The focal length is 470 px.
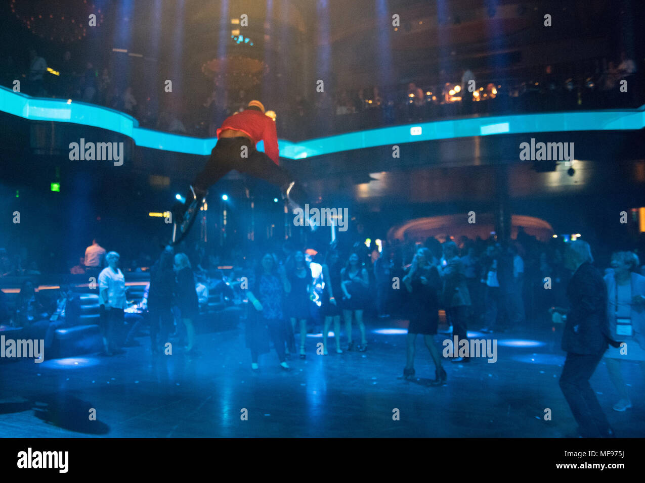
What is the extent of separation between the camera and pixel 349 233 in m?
13.3

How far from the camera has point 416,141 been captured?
1409 cm

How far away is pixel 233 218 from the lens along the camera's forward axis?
55.6 ft

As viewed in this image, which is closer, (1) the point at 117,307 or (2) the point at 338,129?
(1) the point at 117,307

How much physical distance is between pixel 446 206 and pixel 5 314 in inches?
534

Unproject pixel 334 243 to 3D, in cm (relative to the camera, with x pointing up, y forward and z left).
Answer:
(-3, 799, -21)

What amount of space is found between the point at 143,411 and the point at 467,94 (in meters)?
12.2

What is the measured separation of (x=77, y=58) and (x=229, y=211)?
6.85 metres

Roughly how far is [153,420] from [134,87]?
14878 mm

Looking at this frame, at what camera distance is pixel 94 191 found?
14108 millimetres

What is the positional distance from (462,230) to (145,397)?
47.2 ft

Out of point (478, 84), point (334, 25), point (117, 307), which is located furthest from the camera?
point (334, 25)

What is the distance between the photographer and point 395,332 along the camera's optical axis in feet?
31.5

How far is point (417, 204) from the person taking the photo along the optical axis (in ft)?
54.8

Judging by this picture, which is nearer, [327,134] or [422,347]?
[422,347]

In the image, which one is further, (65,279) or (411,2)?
(411,2)

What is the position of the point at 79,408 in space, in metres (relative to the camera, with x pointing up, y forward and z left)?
(-1.77, 5.00, 2.57)

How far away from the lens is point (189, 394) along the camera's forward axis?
5490 mm

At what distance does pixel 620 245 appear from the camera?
46.4 ft

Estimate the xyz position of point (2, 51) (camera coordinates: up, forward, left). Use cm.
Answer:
(515, 1275, 865)

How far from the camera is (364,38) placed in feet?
58.7

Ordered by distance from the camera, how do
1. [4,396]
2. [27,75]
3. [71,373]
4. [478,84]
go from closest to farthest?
[4,396]
[71,373]
[27,75]
[478,84]

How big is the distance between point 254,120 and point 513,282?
6.74m
